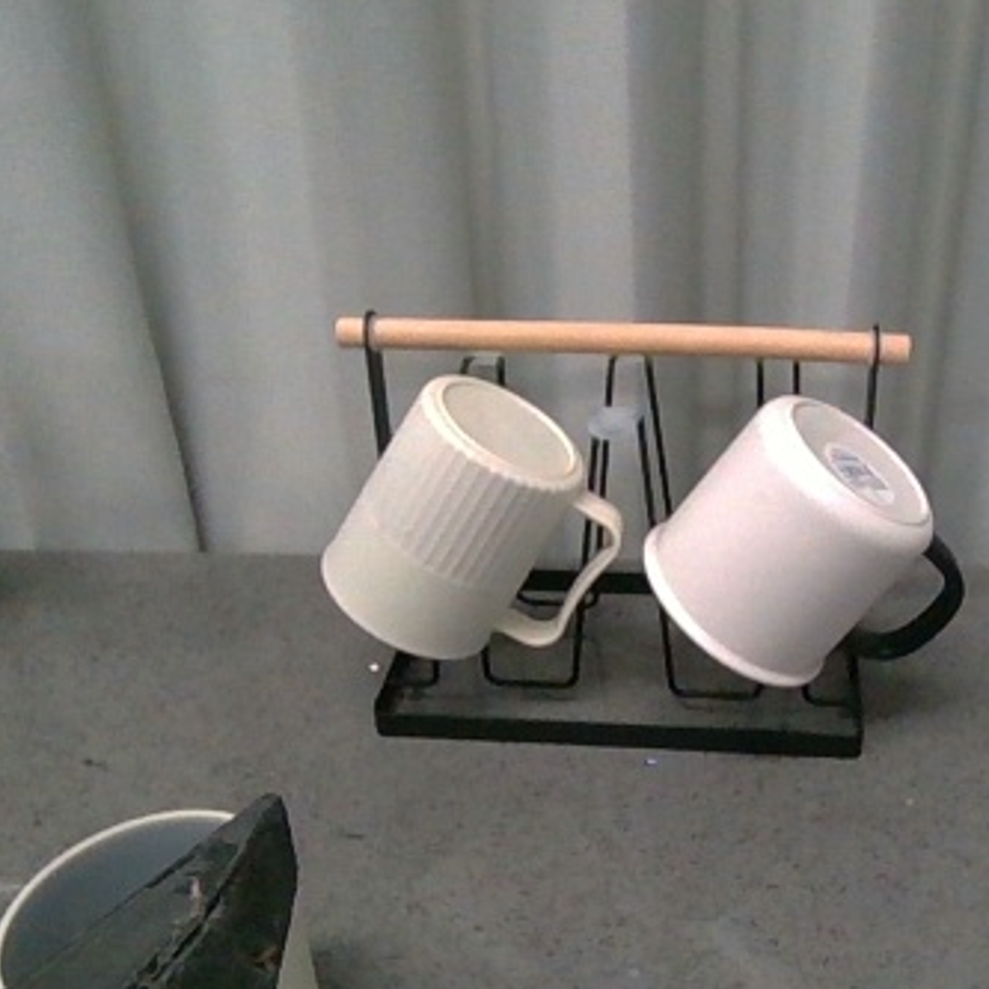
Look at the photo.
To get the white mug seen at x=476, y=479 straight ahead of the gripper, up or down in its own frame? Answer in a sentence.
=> In the gripper's own frame, the vertical direction toward the white mug seen at x=476, y=479 is down.
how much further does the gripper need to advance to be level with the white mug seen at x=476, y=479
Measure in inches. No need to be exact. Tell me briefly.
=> The white mug seen at x=476, y=479: 13 inches.
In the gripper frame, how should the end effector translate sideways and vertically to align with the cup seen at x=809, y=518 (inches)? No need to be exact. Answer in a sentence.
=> The in-plane displacement from the gripper axis to the cup seen at x=809, y=518 amounts to 2 inches right and 6 inches down.
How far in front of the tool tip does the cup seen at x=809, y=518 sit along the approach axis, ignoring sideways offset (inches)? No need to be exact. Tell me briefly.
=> Estimated 13 inches.
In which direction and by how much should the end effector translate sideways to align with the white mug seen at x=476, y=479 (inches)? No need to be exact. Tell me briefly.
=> For the white mug seen at x=476, y=479: 3 inches left.
